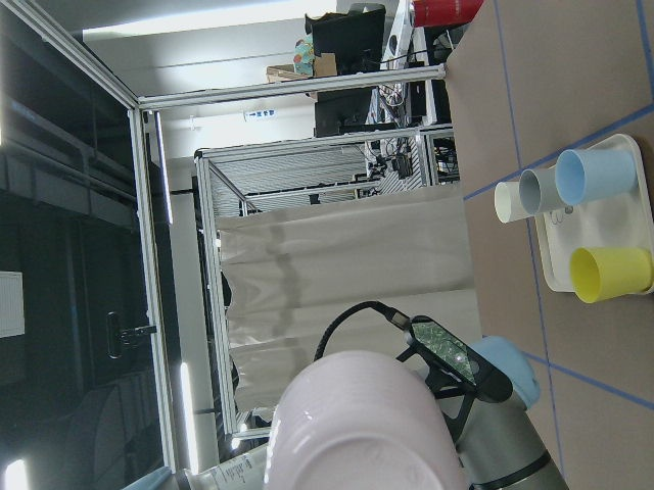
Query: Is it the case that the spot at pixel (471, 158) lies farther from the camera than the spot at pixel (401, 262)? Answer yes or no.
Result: no
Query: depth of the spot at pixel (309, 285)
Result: 1.96 m
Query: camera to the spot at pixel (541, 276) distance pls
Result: 0.94 m
